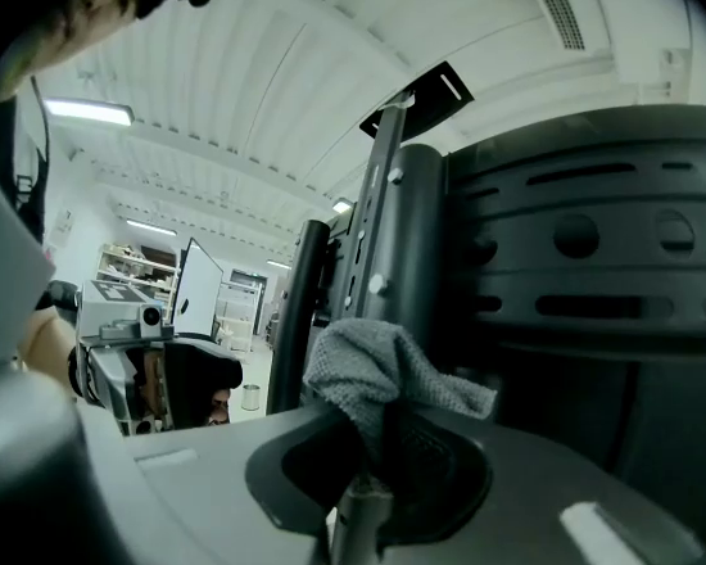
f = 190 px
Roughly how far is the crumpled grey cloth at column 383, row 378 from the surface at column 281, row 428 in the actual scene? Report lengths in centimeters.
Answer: 5.1
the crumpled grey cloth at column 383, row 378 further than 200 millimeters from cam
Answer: no
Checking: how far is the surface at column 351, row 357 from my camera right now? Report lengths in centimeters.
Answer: 8.9
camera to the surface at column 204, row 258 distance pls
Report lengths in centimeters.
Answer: 145.2
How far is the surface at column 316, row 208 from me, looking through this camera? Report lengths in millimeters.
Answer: 2541
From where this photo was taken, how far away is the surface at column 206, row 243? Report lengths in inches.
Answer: 167.4
